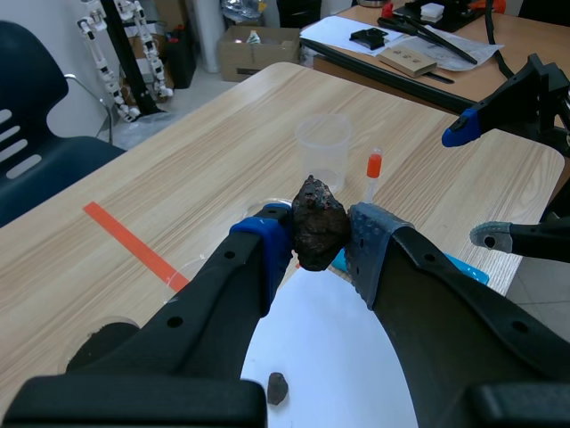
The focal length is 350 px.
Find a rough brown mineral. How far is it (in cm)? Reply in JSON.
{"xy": [321, 223], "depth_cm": 13.8}
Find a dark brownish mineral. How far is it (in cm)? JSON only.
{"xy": [278, 388], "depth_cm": 32.1}
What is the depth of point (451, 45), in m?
0.79
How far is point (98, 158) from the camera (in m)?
1.04
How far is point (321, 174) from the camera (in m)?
0.48
